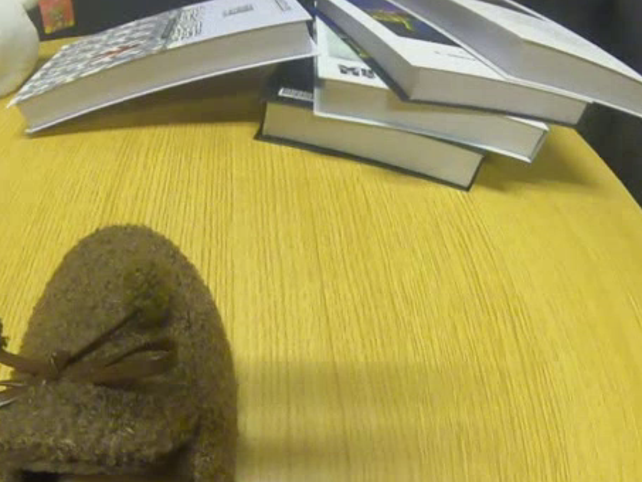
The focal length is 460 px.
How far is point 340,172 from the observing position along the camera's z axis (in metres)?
0.316

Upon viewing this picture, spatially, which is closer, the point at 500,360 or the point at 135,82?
the point at 500,360

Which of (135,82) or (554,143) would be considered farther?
(554,143)

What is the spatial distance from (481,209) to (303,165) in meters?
0.126

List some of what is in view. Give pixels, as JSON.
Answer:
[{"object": "fuzzy brown slipper", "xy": [121, 376]}]

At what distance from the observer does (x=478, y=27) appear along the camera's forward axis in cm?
29.2

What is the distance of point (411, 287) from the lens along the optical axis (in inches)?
10.14

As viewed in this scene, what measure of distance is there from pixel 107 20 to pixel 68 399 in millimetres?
537

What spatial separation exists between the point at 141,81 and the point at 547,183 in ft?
1.059

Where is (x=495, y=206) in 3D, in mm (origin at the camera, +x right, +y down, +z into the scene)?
(125, -32, 317)

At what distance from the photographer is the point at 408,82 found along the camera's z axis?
0.282 m

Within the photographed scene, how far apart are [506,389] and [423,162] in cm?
18.3

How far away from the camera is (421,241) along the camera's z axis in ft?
0.925

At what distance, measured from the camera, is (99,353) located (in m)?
0.132

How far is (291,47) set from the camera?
1.012ft

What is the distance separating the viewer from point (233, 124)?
0.341 meters

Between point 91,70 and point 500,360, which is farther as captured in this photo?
point 91,70

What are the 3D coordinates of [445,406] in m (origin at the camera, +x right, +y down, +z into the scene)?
(0.065, 0.088, 0.211)
